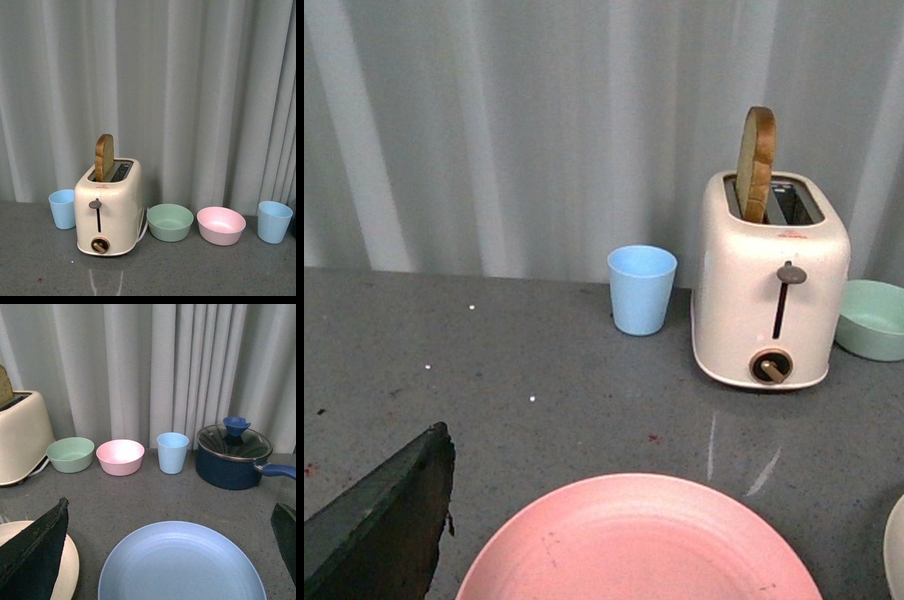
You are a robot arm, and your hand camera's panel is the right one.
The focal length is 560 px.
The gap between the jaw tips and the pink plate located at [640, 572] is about 32.2 cm.
